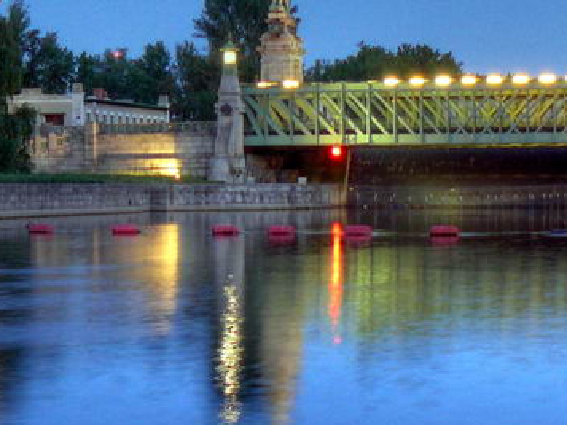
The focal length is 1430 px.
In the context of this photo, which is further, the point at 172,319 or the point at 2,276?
the point at 2,276

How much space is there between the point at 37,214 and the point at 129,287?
4599 centimetres

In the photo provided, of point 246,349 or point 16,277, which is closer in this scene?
point 246,349

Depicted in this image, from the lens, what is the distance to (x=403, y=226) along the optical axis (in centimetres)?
6549

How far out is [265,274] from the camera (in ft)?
105

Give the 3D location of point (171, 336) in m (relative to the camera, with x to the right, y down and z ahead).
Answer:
(-1.54, 1.71, 19.60)

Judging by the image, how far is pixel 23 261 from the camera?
3605 centimetres

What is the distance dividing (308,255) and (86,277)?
10.7 meters

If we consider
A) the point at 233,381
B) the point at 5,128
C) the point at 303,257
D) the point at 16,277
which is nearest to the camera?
the point at 233,381

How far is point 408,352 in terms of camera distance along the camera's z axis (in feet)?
58.7

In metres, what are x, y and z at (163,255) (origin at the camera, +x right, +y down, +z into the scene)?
(-3.38, 1.21, 40.16)

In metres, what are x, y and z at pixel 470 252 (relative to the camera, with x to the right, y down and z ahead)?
(5.39, 1.15, 41.59)

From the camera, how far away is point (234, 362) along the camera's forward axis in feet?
55.2

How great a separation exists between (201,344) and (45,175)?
201 feet

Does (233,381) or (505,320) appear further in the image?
(505,320)

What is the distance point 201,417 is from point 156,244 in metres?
34.1

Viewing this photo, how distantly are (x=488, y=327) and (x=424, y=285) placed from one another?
804 centimetres

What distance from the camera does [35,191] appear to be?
74196mm

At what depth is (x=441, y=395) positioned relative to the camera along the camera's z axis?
14.4m

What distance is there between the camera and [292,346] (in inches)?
728

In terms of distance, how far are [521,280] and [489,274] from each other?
1975 mm

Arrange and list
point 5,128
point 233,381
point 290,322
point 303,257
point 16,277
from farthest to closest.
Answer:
1. point 5,128
2. point 303,257
3. point 16,277
4. point 290,322
5. point 233,381

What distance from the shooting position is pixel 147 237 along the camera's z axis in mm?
51857
